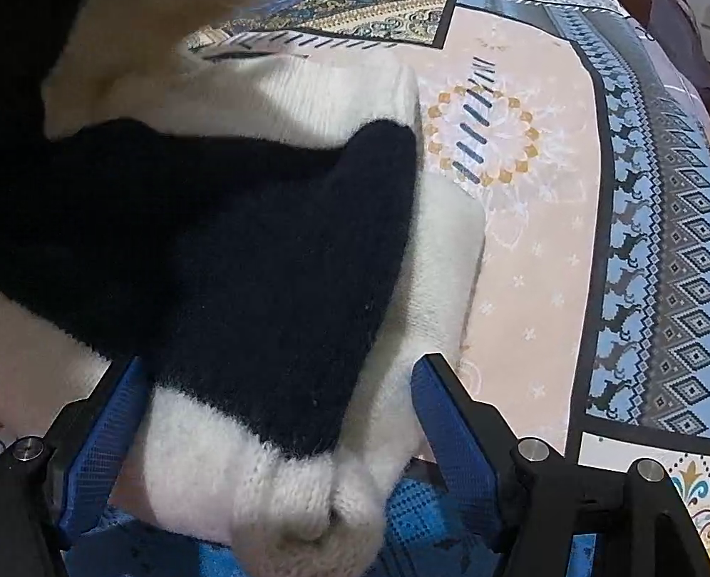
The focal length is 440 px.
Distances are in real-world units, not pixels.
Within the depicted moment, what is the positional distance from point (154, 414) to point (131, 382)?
12 mm

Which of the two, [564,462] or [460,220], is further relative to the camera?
[460,220]

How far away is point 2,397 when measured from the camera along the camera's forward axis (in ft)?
0.32

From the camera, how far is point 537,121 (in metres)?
0.18

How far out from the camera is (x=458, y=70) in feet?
0.67

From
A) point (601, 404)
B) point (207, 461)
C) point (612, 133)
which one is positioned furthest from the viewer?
point (612, 133)

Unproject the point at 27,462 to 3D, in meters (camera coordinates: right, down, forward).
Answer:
(-0.058, 0.034, 0.060)

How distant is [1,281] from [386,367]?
0.400 ft

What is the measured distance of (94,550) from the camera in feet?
0.32

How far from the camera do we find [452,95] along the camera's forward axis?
19.3 centimetres

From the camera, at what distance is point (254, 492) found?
9.0 centimetres

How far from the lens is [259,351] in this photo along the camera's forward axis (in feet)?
0.35

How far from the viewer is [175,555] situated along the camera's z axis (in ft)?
0.33

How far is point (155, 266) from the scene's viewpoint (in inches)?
4.70

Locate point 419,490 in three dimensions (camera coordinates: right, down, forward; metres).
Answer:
(0.022, 0.061, 0.124)

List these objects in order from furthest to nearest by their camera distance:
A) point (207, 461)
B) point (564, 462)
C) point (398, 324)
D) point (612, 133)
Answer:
point (612, 133) > point (398, 324) > point (207, 461) > point (564, 462)

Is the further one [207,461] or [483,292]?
[483,292]

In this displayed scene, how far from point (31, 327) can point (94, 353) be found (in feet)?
0.08

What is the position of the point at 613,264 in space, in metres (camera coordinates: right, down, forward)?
(0.112, -0.008, 0.166)

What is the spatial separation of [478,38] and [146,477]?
0.922 feet

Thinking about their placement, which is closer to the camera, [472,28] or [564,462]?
[564,462]

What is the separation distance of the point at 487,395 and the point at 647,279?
8.9 centimetres
